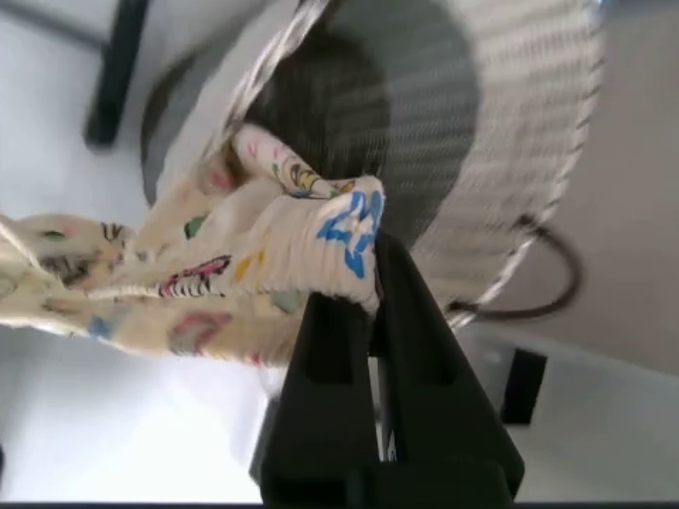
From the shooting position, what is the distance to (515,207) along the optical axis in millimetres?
509

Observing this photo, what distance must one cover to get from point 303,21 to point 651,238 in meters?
0.955

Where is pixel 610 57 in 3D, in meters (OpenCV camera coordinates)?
(0.606, -0.442, 1.042)

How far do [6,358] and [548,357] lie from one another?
1.100 m

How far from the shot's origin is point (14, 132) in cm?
56.3

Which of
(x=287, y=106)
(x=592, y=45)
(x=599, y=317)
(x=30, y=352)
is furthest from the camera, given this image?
(x=599, y=317)

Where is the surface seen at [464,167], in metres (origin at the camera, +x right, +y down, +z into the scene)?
(0.163, -0.113, 0.605)

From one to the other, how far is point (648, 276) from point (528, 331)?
27.1 centimetres

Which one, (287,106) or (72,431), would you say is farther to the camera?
(287,106)

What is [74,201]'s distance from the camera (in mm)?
613

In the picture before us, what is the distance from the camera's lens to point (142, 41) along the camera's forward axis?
0.637m

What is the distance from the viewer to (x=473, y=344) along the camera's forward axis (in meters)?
1.173

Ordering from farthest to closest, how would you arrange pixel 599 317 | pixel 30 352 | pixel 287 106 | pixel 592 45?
pixel 599 317 > pixel 287 106 > pixel 30 352 > pixel 592 45

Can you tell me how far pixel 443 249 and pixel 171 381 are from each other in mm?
486

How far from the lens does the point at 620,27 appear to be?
3.490 ft

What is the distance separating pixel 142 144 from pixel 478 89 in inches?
18.64

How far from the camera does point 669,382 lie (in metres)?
0.904

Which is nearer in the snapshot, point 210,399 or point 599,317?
point 210,399

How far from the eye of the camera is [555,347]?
105.1cm

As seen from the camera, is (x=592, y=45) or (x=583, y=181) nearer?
(x=592, y=45)

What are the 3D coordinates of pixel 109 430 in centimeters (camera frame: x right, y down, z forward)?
(-35.0, 26.9, 68.4)

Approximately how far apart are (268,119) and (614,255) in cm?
78.1

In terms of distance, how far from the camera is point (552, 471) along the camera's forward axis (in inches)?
38.07
